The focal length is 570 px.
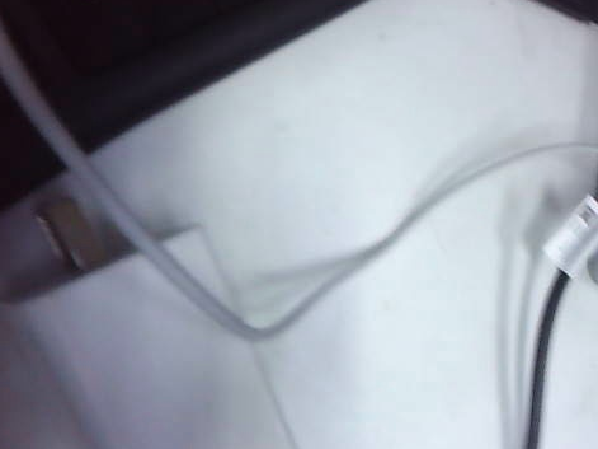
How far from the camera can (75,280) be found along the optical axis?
0.413ft

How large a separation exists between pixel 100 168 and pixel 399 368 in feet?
0.42

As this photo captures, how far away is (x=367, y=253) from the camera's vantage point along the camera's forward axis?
0.687 feet

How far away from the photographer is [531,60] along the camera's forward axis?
0.904 ft

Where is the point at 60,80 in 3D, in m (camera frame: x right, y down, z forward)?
(-0.049, -0.030, 0.127)

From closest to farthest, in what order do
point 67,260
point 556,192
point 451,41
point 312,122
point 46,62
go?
point 46,62, point 67,260, point 312,122, point 451,41, point 556,192

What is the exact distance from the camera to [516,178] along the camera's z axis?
0.864ft

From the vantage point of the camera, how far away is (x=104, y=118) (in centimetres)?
13.4

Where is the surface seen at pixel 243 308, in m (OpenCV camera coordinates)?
(-0.017, 0.026, 0.179)

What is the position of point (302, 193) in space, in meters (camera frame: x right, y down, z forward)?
(0.001, -0.010, 0.194)

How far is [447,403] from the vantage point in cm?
22.8

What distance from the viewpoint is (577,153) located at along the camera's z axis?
0.968 feet

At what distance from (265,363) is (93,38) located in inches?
4.08

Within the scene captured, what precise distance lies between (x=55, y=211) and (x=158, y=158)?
0.03 metres

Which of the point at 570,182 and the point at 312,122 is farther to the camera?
the point at 570,182

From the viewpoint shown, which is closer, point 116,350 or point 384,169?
point 116,350

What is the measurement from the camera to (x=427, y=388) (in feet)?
0.73

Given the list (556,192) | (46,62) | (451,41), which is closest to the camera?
(46,62)

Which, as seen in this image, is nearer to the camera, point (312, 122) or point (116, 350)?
point (116, 350)

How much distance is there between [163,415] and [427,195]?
138 millimetres

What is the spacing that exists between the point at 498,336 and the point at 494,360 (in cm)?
1.1

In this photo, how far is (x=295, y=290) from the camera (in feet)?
0.62

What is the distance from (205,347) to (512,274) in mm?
168
